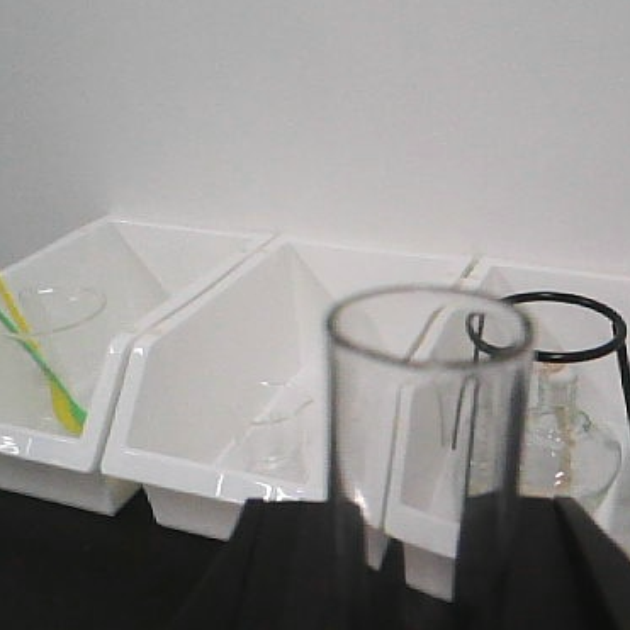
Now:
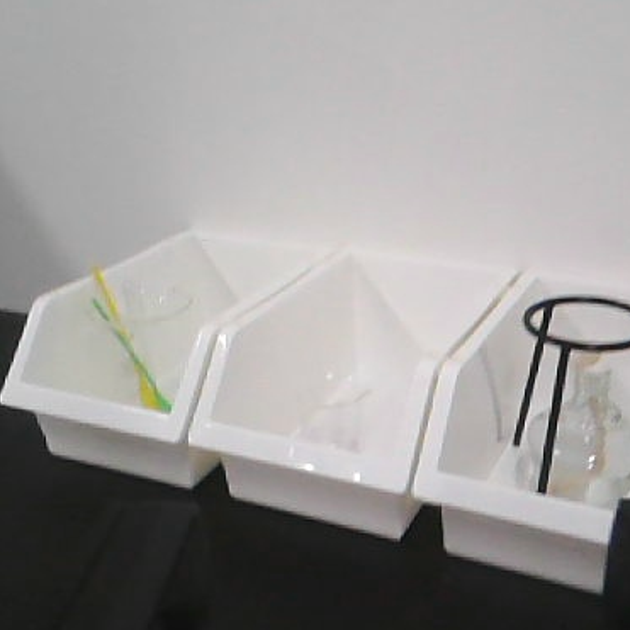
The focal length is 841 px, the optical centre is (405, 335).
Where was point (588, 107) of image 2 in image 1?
[547, 75]
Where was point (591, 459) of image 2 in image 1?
[559, 475]
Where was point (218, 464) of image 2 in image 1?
[139, 490]
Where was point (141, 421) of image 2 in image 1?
[48, 448]
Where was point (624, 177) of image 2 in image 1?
[588, 153]
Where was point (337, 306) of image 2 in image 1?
[273, 301]
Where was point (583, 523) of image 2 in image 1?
hidden
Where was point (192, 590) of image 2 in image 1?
on the gripper
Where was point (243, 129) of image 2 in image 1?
[161, 103]
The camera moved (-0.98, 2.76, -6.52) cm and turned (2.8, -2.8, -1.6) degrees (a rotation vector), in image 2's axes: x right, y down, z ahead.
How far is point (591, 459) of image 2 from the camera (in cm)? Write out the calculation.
Same point in image 1: (559, 475)
Lens distortion: small
Without the rotation = (559, 475) rotated by (-2.8, 2.8, 1.6) degrees = (599, 524)
Disparity in y = 524 - 459 = 65 px
Pixels from centre = 524 - 335 = 189 px
Depth = (focal length * move down - pixels from centre * move ahead) / disparity = (841 * 2.76 - 189 * (-6.52)) / 65 = (2321.16 - (-1232.28)) / 65 = 3553.44 / 65 = 54.7 cm
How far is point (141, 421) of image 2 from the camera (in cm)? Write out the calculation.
Same point in image 1: (48, 448)
Lens distortion: small
Without the rotation = (48, 448) rotated by (-2.8, 2.8, 1.6) degrees = (90, 478)
Disparity in y = 478 - 421 = 57 px
Pixels from centre = 478 - 335 = 143 px
Depth = (focal length * move down - pixels from centre * move ahead) / disparity = (841 * 2.76 - 143 * (-6.52)) / 57 = (2321.16 - (-932.36)) / 57 = 3253.52 / 57 = 57.1 cm
